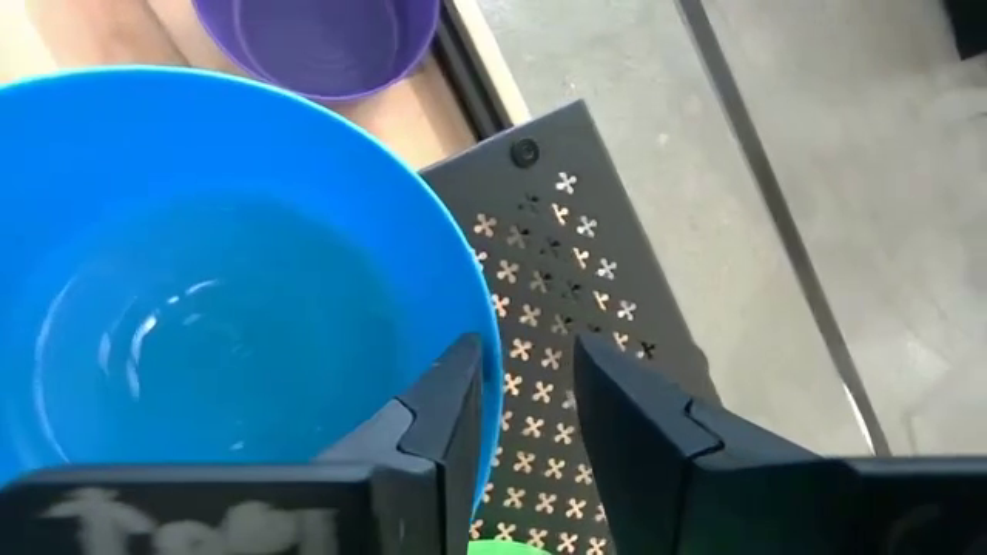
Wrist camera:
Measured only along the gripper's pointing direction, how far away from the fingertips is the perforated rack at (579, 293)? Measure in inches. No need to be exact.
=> 2 in.
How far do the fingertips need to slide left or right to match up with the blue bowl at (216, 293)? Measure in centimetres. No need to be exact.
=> Left by 8 cm.
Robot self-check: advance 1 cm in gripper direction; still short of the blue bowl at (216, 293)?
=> Yes.
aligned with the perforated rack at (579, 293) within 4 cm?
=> Yes.
